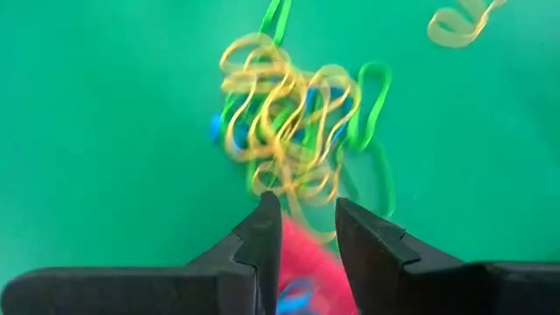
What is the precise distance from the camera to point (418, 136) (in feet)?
0.778

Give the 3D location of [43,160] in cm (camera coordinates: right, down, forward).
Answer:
(-18.0, 0.1, 21.0)

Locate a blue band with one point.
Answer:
(293,297)

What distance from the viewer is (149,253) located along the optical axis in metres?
0.206

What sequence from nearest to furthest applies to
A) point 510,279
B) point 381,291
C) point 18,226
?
point 510,279 → point 381,291 → point 18,226

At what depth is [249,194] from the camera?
0.218 meters

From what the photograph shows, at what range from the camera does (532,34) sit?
0.261 meters

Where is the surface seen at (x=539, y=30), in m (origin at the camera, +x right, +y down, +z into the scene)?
(0.239, -0.121, 0.263)

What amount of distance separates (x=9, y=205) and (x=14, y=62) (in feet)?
0.363

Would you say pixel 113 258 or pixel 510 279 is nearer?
pixel 510 279

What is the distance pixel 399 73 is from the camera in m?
0.244

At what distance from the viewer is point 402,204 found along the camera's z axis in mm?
227

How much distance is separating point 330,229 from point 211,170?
103 mm

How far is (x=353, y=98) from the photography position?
0.230 m

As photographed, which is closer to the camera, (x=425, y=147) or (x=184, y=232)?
(x=184, y=232)

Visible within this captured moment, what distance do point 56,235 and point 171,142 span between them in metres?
0.105

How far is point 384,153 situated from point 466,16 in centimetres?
15.6

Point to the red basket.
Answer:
[311, 262]

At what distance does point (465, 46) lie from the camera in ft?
0.832
